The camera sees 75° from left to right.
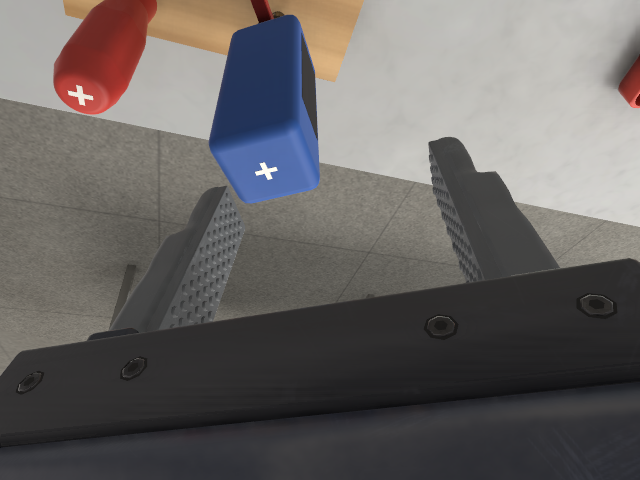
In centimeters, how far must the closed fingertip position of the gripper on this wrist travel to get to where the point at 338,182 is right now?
155.7

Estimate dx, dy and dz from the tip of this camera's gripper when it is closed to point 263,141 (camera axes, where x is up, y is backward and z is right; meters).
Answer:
(0.022, -0.020, -0.027)

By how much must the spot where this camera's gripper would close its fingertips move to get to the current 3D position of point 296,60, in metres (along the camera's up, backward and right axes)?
(0.069, -0.050, -0.015)

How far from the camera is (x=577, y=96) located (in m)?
0.426

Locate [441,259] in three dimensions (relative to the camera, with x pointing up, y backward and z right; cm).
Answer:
(-10.1, -216.6, 63.1)

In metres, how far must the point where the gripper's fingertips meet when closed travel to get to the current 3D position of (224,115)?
0.066

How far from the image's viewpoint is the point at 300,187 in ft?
0.644

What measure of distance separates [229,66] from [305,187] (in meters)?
0.078

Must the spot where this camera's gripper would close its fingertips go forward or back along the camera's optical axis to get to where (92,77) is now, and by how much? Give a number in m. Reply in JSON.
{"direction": "forward", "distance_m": 0.028}

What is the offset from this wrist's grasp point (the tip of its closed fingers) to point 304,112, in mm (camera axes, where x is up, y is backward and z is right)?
(39, -37, -11)

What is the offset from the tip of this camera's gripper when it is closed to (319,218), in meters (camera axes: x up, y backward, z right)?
(0.077, -1.714, -0.006)

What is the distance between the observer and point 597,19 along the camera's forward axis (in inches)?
14.37

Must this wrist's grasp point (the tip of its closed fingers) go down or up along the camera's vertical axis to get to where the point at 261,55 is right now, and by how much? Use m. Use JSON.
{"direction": "up", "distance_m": 0.074}

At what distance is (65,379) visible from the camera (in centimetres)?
7.2

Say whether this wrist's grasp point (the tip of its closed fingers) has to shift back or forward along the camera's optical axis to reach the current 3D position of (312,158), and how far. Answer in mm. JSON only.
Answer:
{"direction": "forward", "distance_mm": 35}

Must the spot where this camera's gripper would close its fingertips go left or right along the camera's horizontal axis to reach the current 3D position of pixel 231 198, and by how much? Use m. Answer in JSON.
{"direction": "left", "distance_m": 0.037}

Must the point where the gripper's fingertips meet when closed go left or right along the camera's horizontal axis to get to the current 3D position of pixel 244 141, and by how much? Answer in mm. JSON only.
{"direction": "left", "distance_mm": 35}

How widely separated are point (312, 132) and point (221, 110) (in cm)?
4.4

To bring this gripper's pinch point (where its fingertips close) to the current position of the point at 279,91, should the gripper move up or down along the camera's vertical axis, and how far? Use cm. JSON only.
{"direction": "up", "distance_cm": 4.7}

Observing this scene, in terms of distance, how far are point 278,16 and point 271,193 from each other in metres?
0.128
